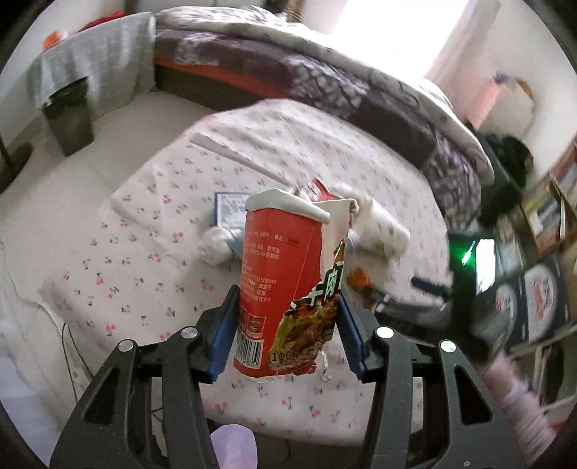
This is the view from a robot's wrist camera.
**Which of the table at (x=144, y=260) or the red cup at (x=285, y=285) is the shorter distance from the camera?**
red cup

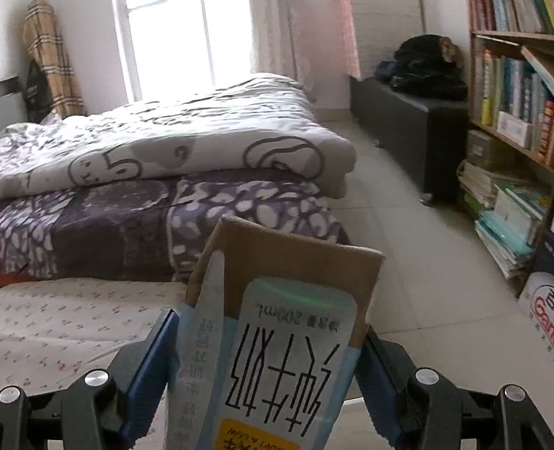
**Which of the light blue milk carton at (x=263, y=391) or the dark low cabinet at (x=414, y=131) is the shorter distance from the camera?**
light blue milk carton

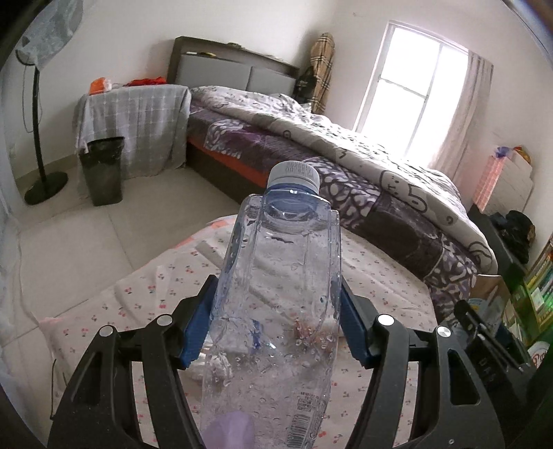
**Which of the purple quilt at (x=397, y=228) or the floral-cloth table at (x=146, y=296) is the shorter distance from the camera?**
floral-cloth table

